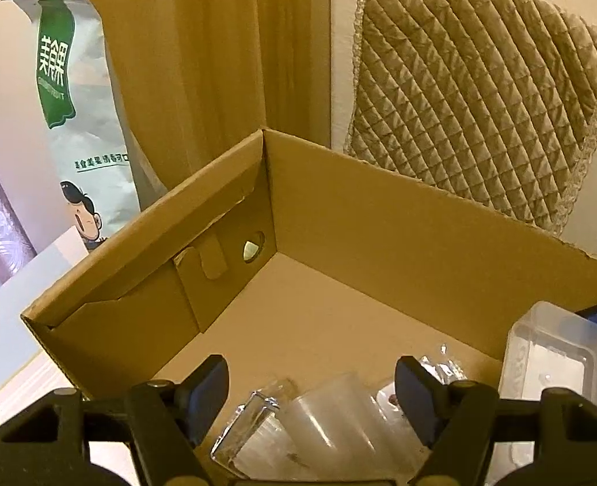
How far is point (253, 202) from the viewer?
12.98 inches

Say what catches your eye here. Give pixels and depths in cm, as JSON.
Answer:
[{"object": "quilted beige cover", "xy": [484, 94], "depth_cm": 56.9}, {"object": "wooden door", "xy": [185, 7], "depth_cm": 46.2}, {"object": "printed snack bag", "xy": [87, 121], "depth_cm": 24.8}]

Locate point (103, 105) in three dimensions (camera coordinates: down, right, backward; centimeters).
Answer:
(-8.2, -11.6, -22.7)

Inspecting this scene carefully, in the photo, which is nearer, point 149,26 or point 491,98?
point 149,26

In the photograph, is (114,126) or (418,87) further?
(418,87)

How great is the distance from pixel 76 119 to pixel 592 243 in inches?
31.24

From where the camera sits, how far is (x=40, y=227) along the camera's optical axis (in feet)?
3.149

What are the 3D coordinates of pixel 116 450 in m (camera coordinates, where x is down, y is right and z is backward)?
(0.147, -0.132, -0.262)

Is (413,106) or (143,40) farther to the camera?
(413,106)

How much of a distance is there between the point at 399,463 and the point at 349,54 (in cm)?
71.2

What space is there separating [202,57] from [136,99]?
11.1cm

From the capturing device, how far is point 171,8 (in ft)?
1.464

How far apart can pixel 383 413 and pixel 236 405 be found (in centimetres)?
11.2

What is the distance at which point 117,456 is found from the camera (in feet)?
0.847

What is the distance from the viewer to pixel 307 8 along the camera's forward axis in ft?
2.146

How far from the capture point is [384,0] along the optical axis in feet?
1.905

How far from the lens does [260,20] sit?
579 mm

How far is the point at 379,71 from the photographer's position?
65.2cm
